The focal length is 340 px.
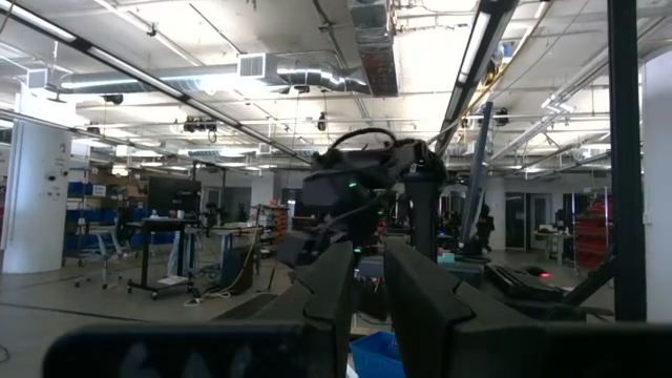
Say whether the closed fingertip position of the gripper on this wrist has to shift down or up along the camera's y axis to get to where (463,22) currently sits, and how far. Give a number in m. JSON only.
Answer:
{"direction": "up", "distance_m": 1.373}

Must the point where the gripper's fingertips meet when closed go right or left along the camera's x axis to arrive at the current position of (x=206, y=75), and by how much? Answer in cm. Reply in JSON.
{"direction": "left", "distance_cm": 127.6}

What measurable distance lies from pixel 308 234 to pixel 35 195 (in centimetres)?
500.1

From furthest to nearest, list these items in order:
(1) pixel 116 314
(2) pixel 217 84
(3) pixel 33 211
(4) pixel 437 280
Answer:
(3) pixel 33 211 → (2) pixel 217 84 → (1) pixel 116 314 → (4) pixel 437 280

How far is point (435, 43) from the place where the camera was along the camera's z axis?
2.984 metres

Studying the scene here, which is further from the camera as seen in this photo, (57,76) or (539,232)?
(539,232)

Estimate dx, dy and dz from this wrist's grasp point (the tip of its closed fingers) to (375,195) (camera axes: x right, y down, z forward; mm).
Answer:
(35, -14, 315)

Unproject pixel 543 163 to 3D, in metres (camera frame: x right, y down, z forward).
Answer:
(2.731, -0.386, 4.512)

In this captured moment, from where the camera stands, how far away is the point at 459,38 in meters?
2.911

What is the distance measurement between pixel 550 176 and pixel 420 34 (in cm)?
294.0

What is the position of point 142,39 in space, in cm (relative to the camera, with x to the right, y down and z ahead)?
(-181.6, -140.9, 310.4)

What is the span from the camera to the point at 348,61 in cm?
337.9

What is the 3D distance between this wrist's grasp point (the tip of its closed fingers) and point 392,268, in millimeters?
18

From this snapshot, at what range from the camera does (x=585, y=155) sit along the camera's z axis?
4449 millimetres

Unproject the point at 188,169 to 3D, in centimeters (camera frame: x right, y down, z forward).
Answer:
(-223.2, -33.4, 501.9)

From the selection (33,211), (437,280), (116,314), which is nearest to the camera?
(437,280)

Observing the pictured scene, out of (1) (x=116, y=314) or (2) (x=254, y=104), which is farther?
(2) (x=254, y=104)

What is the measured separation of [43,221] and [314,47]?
378.8 cm

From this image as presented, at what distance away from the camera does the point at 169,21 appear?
2.844 m

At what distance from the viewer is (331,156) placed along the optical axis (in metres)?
0.382

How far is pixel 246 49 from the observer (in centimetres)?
323.5

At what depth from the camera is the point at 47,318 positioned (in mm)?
2721

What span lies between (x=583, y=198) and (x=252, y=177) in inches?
178.80

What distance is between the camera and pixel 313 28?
2.916m

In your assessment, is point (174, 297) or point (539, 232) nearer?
point (174, 297)

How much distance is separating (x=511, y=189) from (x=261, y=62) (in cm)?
352.8

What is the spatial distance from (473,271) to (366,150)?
2.536ft
